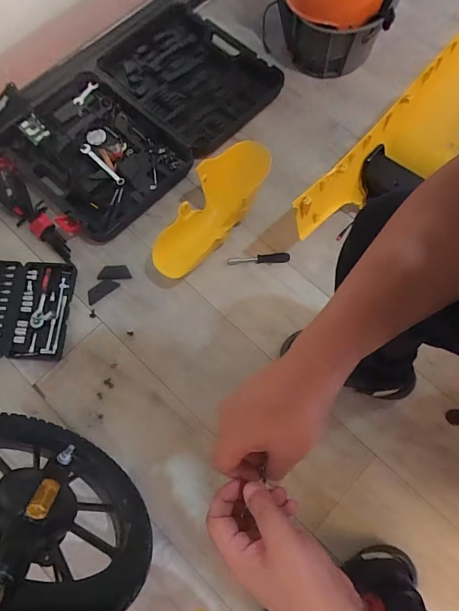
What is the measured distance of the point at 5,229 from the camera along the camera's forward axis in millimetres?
876

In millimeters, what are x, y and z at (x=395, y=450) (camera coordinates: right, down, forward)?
(338, 298, 763)

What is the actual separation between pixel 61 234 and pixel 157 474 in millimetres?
573

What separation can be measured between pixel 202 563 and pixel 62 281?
2.123ft

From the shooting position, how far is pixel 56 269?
845 millimetres

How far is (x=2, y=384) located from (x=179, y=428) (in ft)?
1.26

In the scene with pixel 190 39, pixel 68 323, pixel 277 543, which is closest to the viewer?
pixel 277 543

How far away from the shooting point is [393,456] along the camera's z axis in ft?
2.47

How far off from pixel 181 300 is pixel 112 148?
1.401 ft

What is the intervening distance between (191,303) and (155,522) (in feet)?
1.50

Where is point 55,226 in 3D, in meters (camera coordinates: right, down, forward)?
(-0.400, -0.180, 0.865)

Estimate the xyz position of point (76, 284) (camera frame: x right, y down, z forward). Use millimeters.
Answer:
(-348, -46, 850)

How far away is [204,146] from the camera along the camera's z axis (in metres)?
0.97

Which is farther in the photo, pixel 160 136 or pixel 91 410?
pixel 160 136

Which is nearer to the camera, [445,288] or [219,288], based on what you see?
[445,288]

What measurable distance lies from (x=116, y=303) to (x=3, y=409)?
31.8 centimetres

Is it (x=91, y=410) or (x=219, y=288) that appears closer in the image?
(x=91, y=410)

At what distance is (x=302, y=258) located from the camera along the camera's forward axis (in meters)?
0.91

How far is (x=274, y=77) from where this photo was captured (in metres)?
1.00

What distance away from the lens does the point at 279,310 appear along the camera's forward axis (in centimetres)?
86.8

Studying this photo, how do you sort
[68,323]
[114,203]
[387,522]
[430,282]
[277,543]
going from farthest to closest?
[114,203], [68,323], [387,522], [430,282], [277,543]

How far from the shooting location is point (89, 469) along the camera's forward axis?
26.30 inches

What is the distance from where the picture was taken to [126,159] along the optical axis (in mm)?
930
